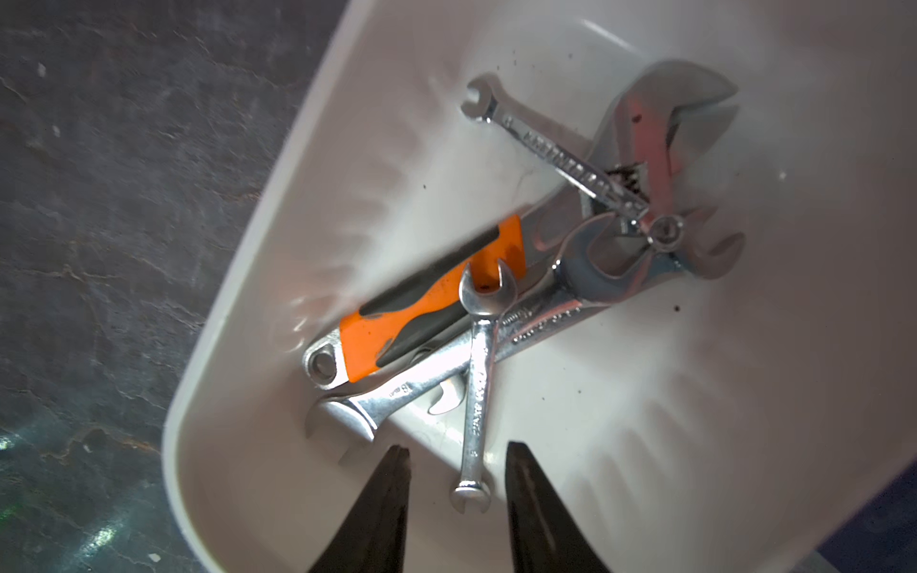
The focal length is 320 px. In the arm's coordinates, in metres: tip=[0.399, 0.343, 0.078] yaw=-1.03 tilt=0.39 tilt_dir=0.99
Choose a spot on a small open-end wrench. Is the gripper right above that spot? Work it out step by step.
Small open-end wrench: pixel (479, 377)
Where the gripper would land: (475, 387)
Error right in the picture ≈ 0.003 m
Error up in the picture ≈ 0.004 m
Picture right, in the arm's axes = (cos(yaw), sin(yaw)) = (cos(-1.03), sin(-1.03)) = (0.515, -0.857)
Picture up, in the arm's axes = (-sin(yaw), cos(yaw)) = (0.857, 0.515)
Move = error right × picture right + error up × picture up = 0.003 × (0.515, -0.857) + 0.004 × (0.857, 0.515) = (0.005, -0.001) m
New position = tip + move = (0.399, 0.343) + (0.005, -0.001) = (0.404, 0.342) m
Length of the move = √(0.005² + (-0.001)²) = 0.005 m
Lined up (within 0.02 m)? 0.005 < 0.02, so yes
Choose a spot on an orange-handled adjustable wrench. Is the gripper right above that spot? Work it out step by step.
Orange-handled adjustable wrench: pixel (412, 318)
Where the gripper would land: (475, 387)
Error right in the picture ≈ -0.027 m
Error up in the picture ≈ 0.030 m
Picture right, in the arm's axes = (cos(yaw), sin(yaw)) = (cos(-1.03), sin(-1.03)) = (0.515, -0.857)
Picture up, in the arm's axes = (-sin(yaw), cos(yaw)) = (0.857, 0.515)
Move = error right × picture right + error up × picture up = -0.027 × (0.515, -0.857) + 0.030 × (0.857, 0.515) = (0.012, 0.039) m
New position = tip + move = (0.399, 0.343) + (0.012, 0.039) = (0.411, 0.382) m
Length of the move = √(0.012² + 0.039²) = 0.041 m
Lined up (within 0.02 m)? 0.041 ≥ 0.02, so no
